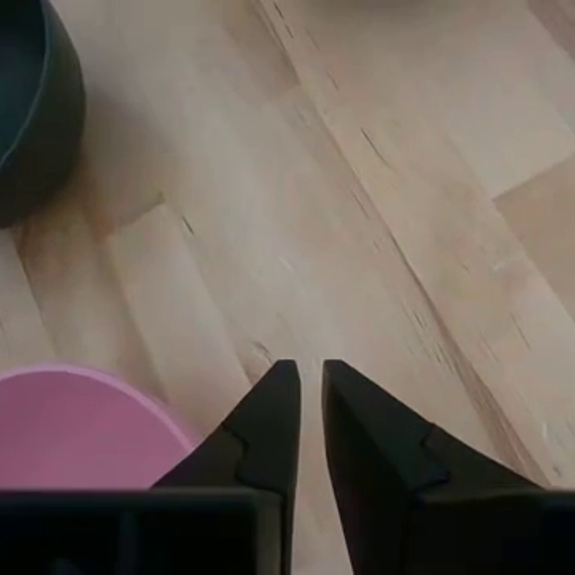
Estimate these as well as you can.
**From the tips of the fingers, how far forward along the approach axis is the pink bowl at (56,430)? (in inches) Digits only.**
3.8

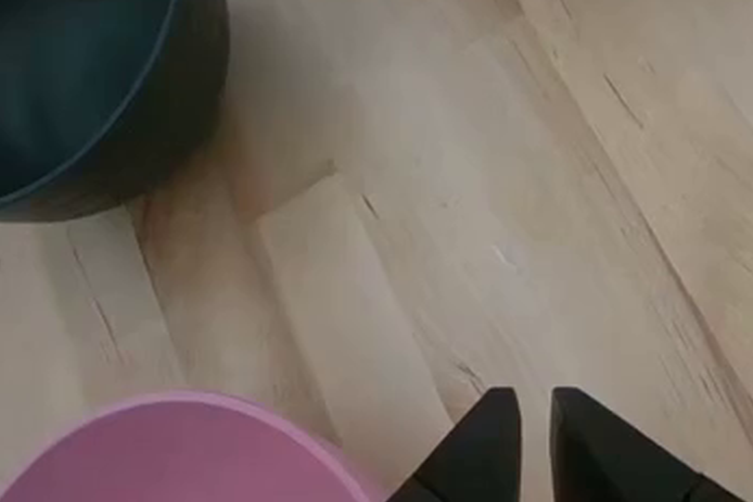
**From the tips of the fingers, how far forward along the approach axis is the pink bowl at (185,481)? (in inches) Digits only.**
3.8

